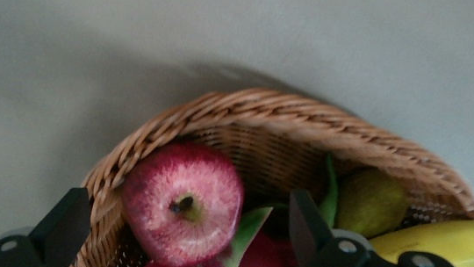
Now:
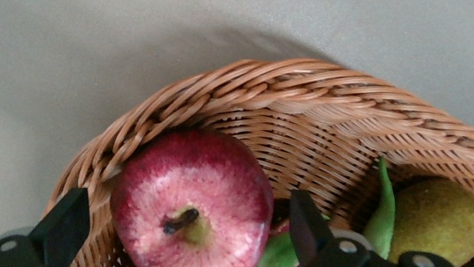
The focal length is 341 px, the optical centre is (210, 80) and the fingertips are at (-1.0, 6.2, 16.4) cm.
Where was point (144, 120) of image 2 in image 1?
[140, 142]
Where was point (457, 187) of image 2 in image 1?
[381, 173]
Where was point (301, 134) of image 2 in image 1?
[262, 142]
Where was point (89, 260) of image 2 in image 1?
[101, 253]
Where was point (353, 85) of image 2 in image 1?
[291, 105]
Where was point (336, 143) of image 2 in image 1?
[290, 146]
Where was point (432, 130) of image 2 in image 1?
[351, 133]
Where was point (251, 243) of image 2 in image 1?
[231, 219]
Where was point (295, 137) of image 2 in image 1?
[258, 144]
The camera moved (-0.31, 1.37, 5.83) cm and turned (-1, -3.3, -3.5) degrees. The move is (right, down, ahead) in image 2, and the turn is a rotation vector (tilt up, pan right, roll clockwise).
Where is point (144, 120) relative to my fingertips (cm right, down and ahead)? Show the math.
Match in image 1: (140, 142)
Lens distortion: small
Corrected for the turn = (140, 142) rotated by (1, 3.3, 3.5) degrees = (157, 132)
Shift in x = 157 − 144 = 13 px
Pixels from centre = 157 − 210 = -53 px
Depth = (focal length × move right − pixels from centre × move ahead) ÷ shift = (341 × (-0.31) − (-53) × 5.83) ÷ 13 = (-105.71 − (-308.99)) ÷ 13 = 203.28 ÷ 13 = 15.6 cm
Right of the camera = (x − centre x) × depth ÷ focal length = (144 − 210) × 15.6 ÷ 341 = -3.0 cm
Down from the camera = (y − centre y) × depth ÷ focal length = (120 − 80) × 15.6 ÷ 341 = 1.8 cm
From the fingertips = (right, down, depth) − fingertips = (-3.0, 1.8, 15.6) − (-1.0, 6.2, 16.4) = (-2.0, -4.4, -0.8) cm
Between the fingers? no
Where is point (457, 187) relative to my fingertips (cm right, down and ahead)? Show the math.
Match in image 1: (381, 173)
Lens distortion: small
Corrected for the turn = (381, 173) rotated by (1, 3.3, 3.5) degrees = (399, 181)
Shift in x = 399 − 457 = -58 px
Pixels from centre = 399 − 210 = 189 px
Depth = (focal length × move right − pixels from centre × move ahead) ÷ shift = (341 × (-0.31) − 189 × 5.83) ÷ (-58) = (-105.71 − 1101.87) ÷ (-58) = -1207.58 ÷ (-58) = 20.8 cm
Right of the camera ≈ 15.2 cm
Down from the camera ≈ 6.7 cm
From the fingertips = (right, down, depth) − fingertips = (15.2, 6.7, 20.8) − (-1.0, 6.2, 16.4) = (16.2, 0.5, 4.4) cm
Between the fingers? no
